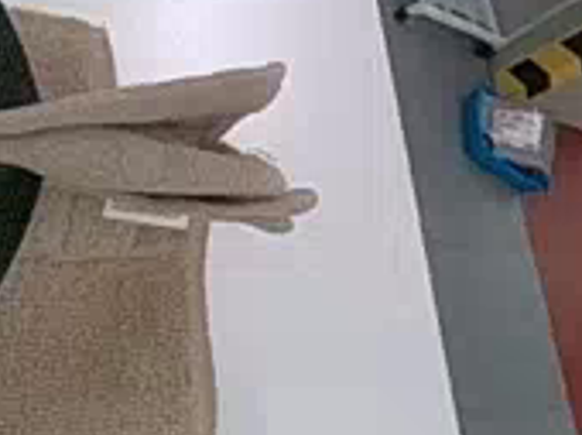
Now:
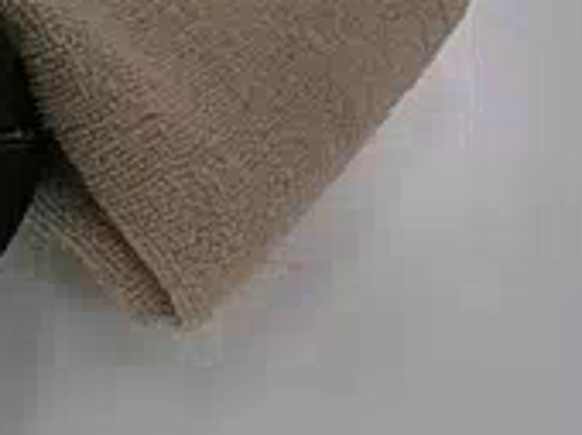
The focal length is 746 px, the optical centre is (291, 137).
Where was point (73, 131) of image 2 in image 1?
moved
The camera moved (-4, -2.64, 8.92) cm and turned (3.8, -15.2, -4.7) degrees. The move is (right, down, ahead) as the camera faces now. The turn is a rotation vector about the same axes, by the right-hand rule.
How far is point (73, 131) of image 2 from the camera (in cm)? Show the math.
In image 1: it moved, so can't triangulate
Estimated depth ~ 20.0 cm
